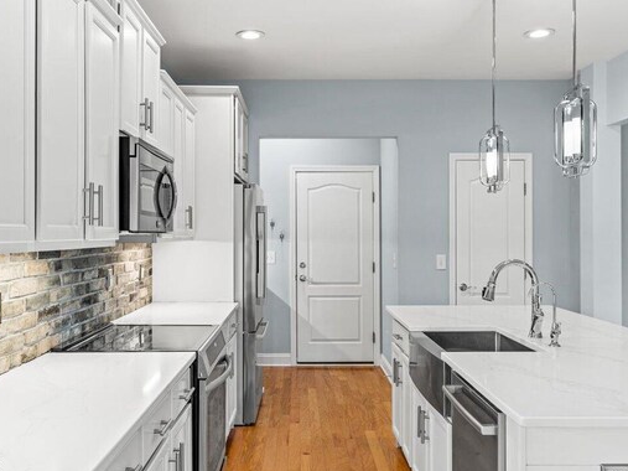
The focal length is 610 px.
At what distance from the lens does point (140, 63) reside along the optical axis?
8.86 feet

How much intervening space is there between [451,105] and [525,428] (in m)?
3.79

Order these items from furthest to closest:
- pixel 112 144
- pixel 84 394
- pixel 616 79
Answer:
pixel 616 79
pixel 112 144
pixel 84 394

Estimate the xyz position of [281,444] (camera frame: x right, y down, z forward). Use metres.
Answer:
(-0.21, 1.34, 3.91)

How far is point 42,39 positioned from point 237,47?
2.54 m

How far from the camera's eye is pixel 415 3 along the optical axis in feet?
10.9

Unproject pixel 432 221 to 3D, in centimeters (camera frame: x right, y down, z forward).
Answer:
(98, -12, 510)

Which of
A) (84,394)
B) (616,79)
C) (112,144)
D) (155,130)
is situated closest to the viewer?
(84,394)

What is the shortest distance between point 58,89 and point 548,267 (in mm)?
4350

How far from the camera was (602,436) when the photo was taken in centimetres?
173

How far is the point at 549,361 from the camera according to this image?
92.4 inches

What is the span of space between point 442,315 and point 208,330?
1.39 m

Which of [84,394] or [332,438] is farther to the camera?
[332,438]

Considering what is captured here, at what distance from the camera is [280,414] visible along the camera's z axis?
454 centimetres

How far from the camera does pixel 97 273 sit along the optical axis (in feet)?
9.91

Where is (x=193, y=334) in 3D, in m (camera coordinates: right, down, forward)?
(-0.58, 0.48, 2.94)

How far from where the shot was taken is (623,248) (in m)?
4.87

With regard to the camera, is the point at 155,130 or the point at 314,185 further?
the point at 314,185

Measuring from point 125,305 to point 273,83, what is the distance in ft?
7.73

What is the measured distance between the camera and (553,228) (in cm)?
516

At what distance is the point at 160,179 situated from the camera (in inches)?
110

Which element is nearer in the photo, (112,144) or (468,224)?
(112,144)

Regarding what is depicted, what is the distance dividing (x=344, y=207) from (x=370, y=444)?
2.85 meters
